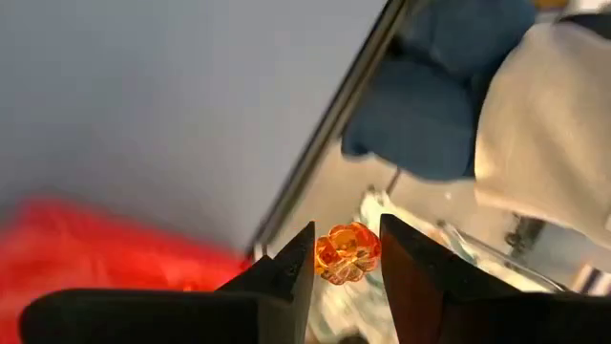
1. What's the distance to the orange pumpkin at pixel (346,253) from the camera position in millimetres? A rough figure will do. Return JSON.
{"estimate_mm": 109}
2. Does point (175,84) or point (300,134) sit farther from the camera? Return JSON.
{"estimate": "point (300,134)"}
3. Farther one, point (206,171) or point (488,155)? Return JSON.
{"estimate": "point (488,155)"}
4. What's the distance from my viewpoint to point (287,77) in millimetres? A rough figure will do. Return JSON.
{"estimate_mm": 188}
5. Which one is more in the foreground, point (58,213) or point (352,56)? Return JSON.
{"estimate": "point (58,213)"}
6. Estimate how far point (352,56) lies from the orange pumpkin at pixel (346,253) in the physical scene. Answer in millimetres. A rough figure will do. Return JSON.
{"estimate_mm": 156}
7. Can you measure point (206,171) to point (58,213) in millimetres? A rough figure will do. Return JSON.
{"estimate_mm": 70}
